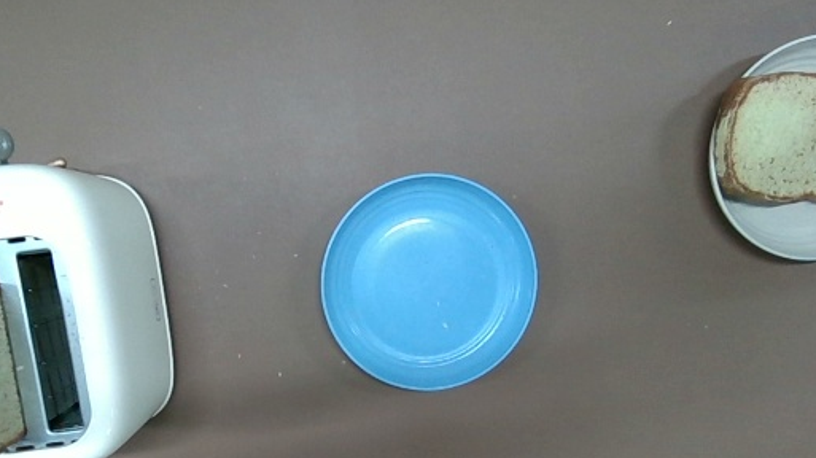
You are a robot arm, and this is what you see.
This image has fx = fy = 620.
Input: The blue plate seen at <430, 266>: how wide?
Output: 7.8 inches
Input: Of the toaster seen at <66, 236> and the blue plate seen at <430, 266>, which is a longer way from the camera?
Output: the blue plate
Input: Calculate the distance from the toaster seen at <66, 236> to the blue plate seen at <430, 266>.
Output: 12.6 inches
